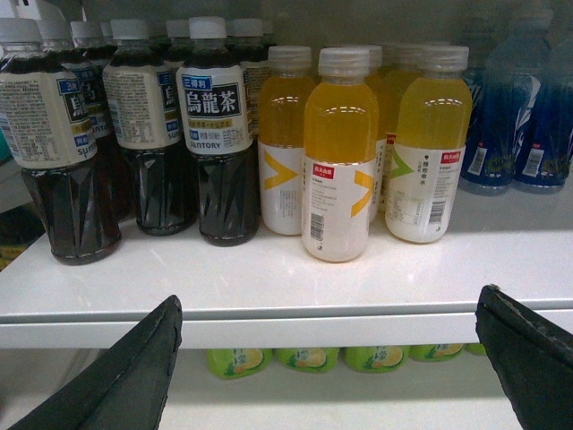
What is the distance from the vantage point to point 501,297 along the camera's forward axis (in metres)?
0.089

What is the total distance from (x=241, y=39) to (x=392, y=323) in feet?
1.013

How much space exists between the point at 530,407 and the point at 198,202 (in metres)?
0.317

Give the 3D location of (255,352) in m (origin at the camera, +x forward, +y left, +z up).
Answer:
(0.505, 0.054, -0.184)

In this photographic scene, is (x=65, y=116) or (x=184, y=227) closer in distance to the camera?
(x=65, y=116)

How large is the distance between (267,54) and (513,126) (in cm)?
31.7

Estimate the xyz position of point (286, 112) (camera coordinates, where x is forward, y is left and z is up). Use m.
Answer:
(0.313, 0.006, 0.097)

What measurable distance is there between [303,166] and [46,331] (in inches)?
9.84

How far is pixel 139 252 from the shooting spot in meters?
0.357

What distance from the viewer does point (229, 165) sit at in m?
0.328

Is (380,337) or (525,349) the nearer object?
(525,349)

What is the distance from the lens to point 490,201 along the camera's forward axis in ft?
1.541

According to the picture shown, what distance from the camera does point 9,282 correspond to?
316 millimetres

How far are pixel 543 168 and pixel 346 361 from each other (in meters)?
0.376

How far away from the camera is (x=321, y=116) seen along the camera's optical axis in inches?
10.88

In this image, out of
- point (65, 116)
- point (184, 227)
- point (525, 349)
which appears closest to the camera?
point (525, 349)

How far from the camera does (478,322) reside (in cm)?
9.8

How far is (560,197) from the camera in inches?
18.66

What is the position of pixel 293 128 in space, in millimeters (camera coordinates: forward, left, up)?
(318, 0, 84)

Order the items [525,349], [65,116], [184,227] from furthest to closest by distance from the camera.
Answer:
[184,227]
[65,116]
[525,349]

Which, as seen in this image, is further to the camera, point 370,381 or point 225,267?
point 370,381

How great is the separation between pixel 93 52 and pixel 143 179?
12.9cm

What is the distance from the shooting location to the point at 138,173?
13.41 inches
